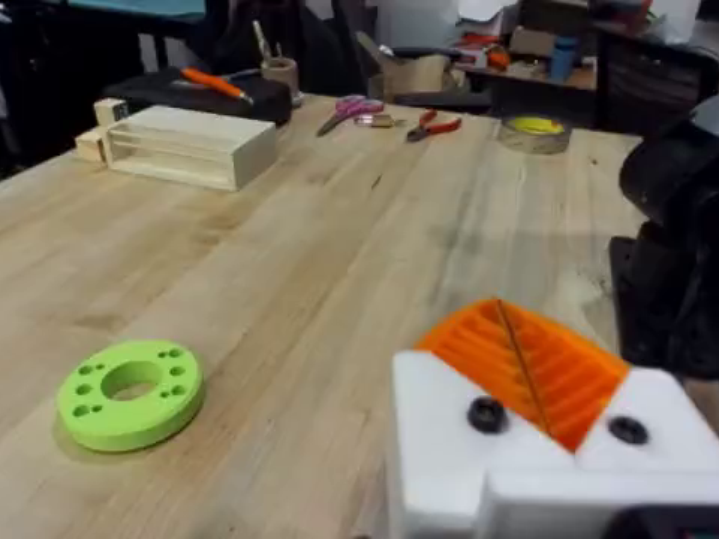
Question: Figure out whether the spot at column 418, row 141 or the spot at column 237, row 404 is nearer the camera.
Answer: spot at column 237, row 404

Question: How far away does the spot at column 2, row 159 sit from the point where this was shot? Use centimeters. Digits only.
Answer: 220.7

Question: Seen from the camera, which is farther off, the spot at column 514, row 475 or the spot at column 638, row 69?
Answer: spot at column 638, row 69

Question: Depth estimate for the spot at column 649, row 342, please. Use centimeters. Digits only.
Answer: 42.9

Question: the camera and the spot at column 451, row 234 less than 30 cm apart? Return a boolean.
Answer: false

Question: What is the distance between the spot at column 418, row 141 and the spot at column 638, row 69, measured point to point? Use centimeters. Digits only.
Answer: 98.4

